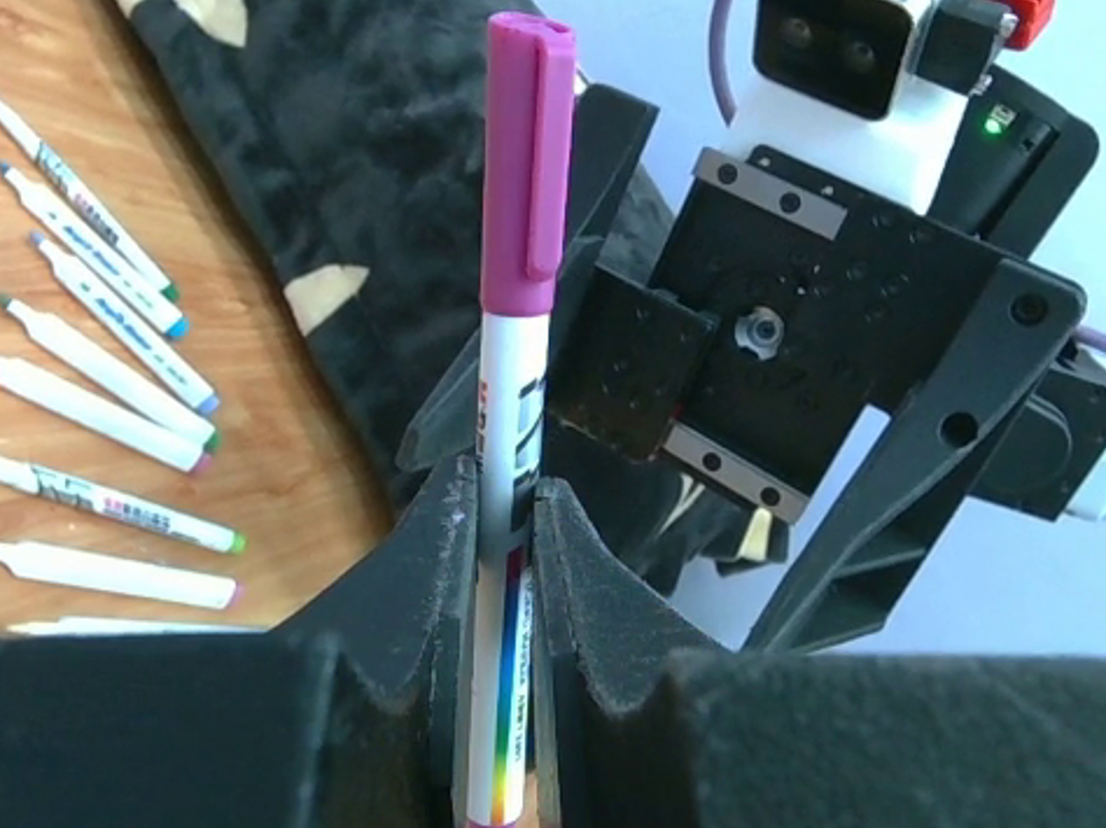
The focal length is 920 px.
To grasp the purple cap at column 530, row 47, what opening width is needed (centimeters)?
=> Around 1.1 centimeters, I'd say.
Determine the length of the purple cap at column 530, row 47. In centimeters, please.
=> Maybe 4.0 centimeters.
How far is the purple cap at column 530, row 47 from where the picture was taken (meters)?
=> The depth is 0.107 meters.
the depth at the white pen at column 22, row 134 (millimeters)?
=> About 439 millimeters.
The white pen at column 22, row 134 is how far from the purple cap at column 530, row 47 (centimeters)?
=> Estimated: 41.7 centimeters.
